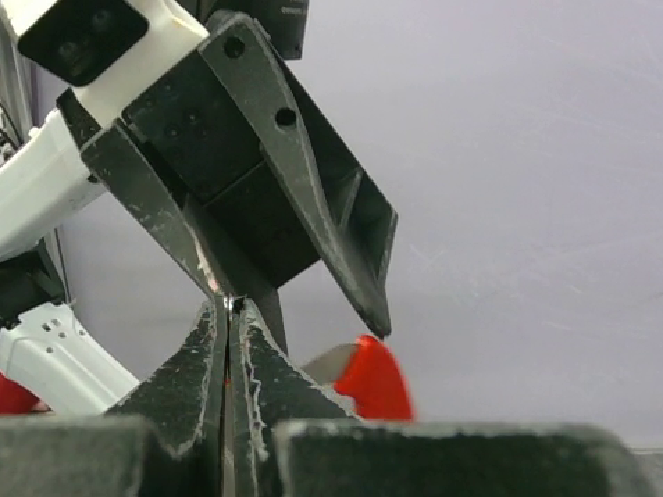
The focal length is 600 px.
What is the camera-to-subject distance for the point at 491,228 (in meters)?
0.698

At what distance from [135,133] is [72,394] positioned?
29.6 cm

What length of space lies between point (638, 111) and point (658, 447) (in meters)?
0.388

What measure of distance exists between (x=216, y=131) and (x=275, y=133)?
0.114 feet

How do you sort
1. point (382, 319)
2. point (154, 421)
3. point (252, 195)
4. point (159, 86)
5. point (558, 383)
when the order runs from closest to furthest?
point (154, 421)
point (382, 319)
point (159, 86)
point (252, 195)
point (558, 383)

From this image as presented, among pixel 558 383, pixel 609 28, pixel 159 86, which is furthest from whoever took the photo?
pixel 558 383

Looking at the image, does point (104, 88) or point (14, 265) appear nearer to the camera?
point (104, 88)

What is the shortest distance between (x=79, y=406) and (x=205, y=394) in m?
0.410

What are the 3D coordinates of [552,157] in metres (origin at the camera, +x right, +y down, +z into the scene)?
(0.228, -0.096, 0.676)

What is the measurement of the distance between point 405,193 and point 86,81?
493 millimetres

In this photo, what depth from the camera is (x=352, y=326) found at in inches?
28.94

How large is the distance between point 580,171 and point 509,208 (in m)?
0.079

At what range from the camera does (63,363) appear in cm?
44.0

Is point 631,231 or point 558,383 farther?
point 558,383

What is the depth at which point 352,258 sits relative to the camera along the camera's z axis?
0.648ft

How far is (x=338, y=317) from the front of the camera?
73.2cm

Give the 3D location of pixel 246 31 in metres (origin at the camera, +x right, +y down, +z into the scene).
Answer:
(-0.030, -0.077, 0.209)

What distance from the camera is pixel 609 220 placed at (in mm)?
693

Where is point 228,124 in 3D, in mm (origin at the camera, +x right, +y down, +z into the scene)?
(-41, -49, 231)

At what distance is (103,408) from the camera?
1.430 feet

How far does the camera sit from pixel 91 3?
204mm

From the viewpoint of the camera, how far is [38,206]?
389 millimetres

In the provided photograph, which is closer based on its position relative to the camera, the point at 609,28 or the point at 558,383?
the point at 609,28
